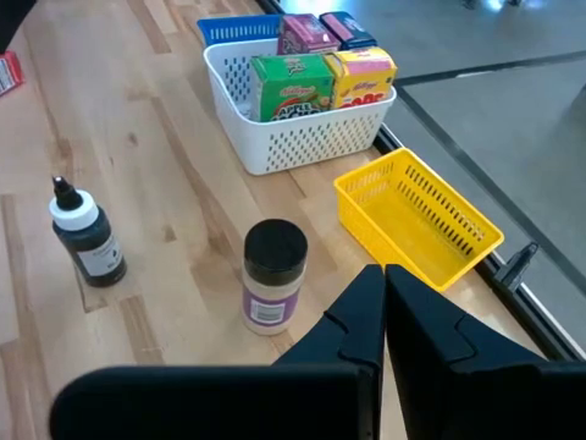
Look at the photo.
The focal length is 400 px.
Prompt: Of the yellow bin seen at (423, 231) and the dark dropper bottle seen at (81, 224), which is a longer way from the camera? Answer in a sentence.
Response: In this photo, of the yellow bin seen at (423, 231) and the dark dropper bottle seen at (81, 224), the more distant one is the yellow bin.

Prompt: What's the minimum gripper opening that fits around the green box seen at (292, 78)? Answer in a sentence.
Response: The real-world width of the green box seen at (292, 78) is close to 77 mm.

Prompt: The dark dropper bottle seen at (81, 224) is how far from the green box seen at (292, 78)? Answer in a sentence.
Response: A straight line from the green box seen at (292, 78) to the dark dropper bottle seen at (81, 224) would be 215 mm long.

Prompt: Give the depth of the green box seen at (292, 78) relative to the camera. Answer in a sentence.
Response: The green box seen at (292, 78) has a depth from the camera of 376 mm.

